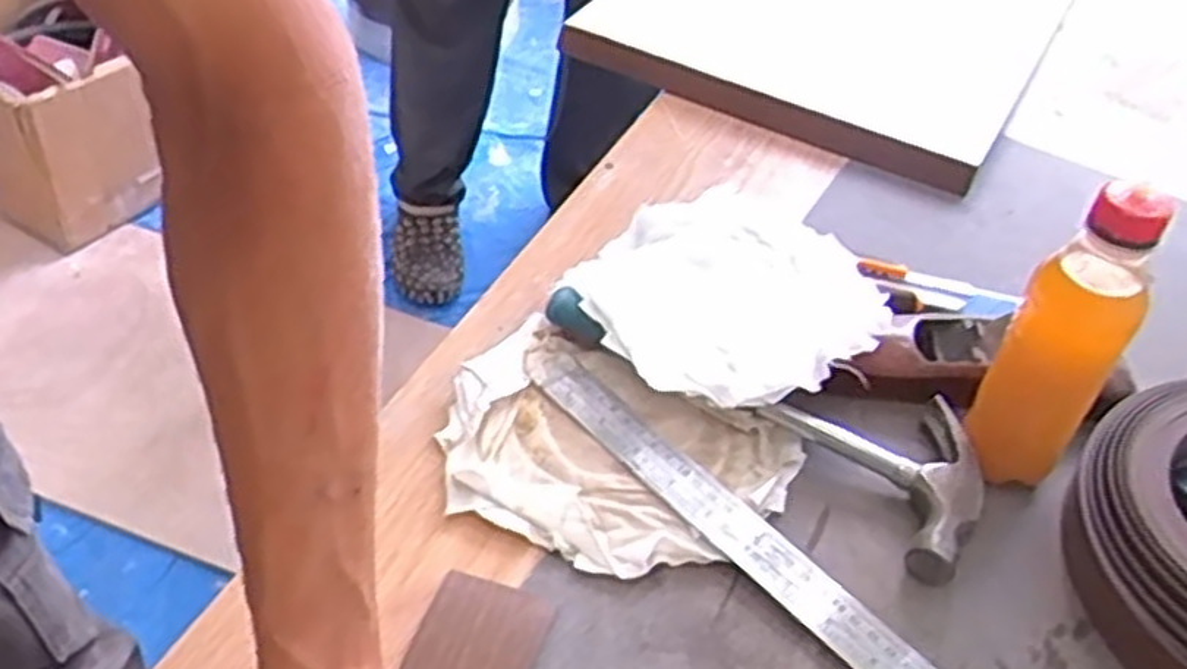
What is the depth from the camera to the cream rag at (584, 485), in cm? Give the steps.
Edges: (466, 361), (781, 512)
True size parallel to the image plane ≈ 18.0 cm
Apparent size = √((781 - 466)² + (512 - 361)²) = 349 px
Focal length ≈ 1010 px
Distance from the camera = focal length × true size / apparent size = 1010 × 18.0 / 349 = 52.1 cm
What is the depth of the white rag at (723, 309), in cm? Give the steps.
Edges: (649, 204), (812, 392)
True size parallel to the image plane ≈ 14.7 cm
Apparent size = √((812 - 649)² + (392 - 204)²) = 249 px
Distance from the camera = focal length × true size / apparent size = 1010 × 14.7 / 249 = 59.6 cm
